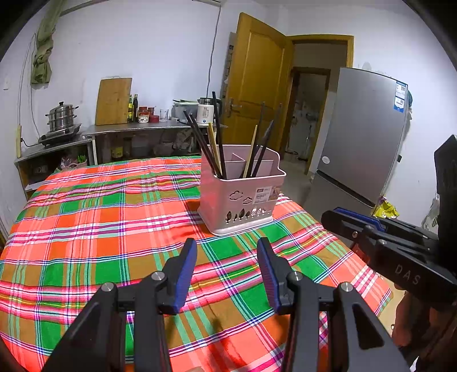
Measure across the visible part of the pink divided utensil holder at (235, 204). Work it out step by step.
Physical size ≈ 17.8 cm
Edge pixels: (238, 232), (245, 145)
Size in pixels = sqrt((245 - 238)^2 + (232 - 145)^2) = 87 px
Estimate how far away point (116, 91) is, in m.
1.102
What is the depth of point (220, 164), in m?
0.260
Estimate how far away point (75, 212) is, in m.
0.273
